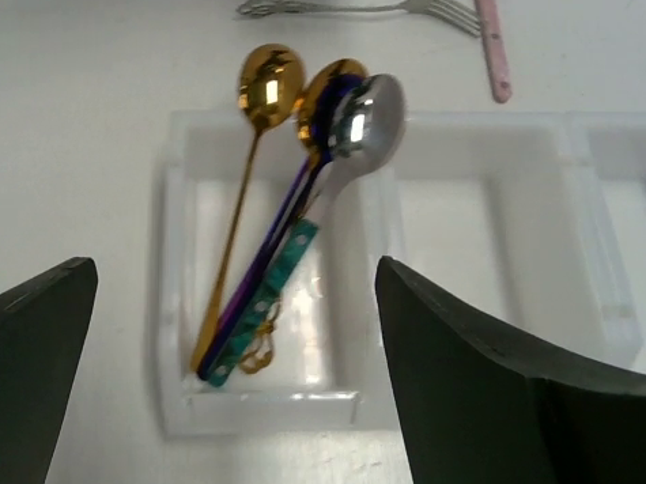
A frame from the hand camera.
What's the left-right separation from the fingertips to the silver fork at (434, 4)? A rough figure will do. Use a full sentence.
The lateral shift required before the jaws line up with the silver fork at (434, 4) is 15 cm to the right.
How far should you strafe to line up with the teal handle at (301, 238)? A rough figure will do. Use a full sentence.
The side-to-side move that centers the gripper on the teal handle at (301, 238) is 3 cm to the right.
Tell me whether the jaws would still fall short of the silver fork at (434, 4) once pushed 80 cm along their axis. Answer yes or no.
no
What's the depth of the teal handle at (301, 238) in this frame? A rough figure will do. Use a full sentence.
Looking through the camera, the teal handle at (301, 238) is about 31 cm away.
